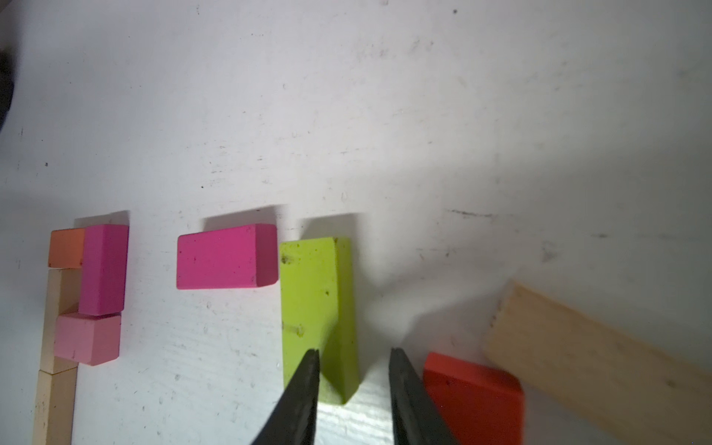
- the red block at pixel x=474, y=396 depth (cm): 7.9
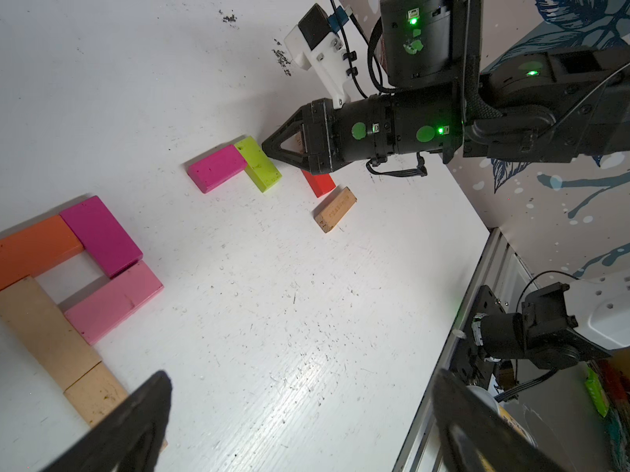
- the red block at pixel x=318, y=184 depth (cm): 35.9
